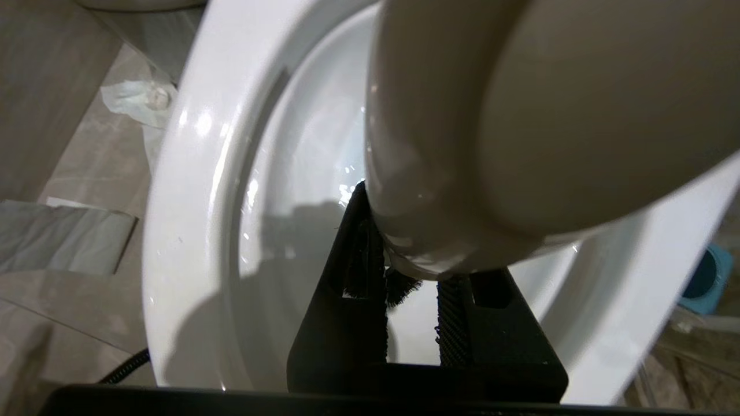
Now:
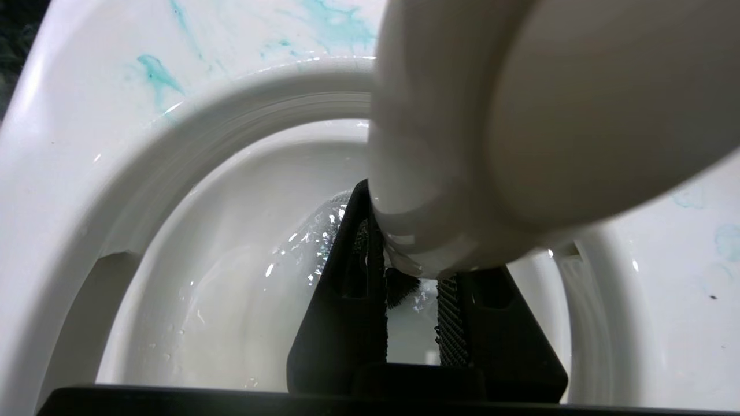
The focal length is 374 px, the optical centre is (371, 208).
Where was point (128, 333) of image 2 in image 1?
[276, 140]
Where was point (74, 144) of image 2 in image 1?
out of view
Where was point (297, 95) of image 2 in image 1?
out of view
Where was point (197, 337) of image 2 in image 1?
[305, 165]
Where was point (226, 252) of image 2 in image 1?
[337, 97]
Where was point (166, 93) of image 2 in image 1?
out of view
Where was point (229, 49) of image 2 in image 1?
out of view
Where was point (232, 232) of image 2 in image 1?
[346, 80]
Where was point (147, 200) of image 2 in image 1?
[323, 25]
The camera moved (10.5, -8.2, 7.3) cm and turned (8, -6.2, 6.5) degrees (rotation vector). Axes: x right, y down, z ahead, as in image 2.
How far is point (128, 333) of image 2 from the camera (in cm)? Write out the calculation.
In image 1: (276, 140)
Lens distortion: small
Corrected for the turn = (276, 140) rotated by (-8, 6.2, -6.5) degrees = (315, 202)
Disparity in x = 315 − 128 = 187 px
Pixels from centre = 315 − 371 = -56 px
Depth = (focal length × move right − pixels from centre × move ahead) / disparity = (374 × 10.5 − (-56) × 7.3) / 187 = (3927 − (-408.8)) / 187 = 4335.8 / 187 = 23.2 cm
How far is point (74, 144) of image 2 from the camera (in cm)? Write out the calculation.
In image 1: out of view, so can't triangulate
Depth ≈ 17.6 cm
